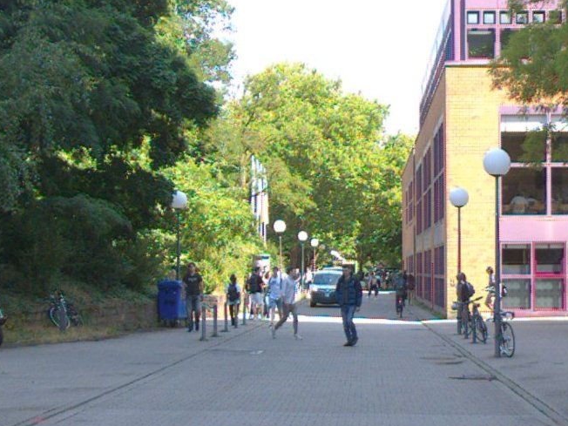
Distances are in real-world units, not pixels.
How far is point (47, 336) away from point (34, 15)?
7296mm

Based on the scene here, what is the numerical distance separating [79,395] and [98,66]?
1712 cm

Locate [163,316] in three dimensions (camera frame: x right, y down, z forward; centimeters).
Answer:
(-360, 298, 4262)

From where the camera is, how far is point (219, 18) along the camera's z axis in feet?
255

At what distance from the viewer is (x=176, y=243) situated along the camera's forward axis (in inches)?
2076

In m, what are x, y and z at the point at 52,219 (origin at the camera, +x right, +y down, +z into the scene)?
(-6.04, 0.17, 37.63)

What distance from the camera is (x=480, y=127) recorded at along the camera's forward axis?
52.8 meters

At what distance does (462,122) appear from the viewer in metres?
52.8

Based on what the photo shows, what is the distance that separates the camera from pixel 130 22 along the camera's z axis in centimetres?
3750

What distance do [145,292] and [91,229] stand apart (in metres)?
2.99

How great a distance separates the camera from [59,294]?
120ft

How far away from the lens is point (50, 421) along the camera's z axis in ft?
48.4

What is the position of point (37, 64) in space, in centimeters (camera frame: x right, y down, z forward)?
(-467, -269, 2749)

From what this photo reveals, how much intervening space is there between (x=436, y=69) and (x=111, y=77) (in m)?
29.0

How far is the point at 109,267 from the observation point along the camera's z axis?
131 ft

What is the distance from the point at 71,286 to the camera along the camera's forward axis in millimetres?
38495
